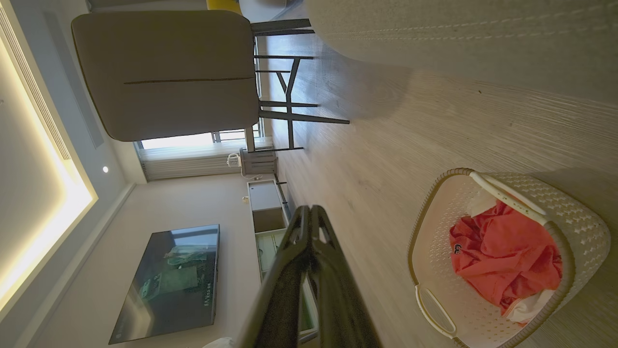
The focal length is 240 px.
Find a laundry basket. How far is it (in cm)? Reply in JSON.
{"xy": [462, 315], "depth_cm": 44.8}
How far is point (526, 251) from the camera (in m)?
0.356
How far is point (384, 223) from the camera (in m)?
0.910
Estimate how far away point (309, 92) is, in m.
1.677
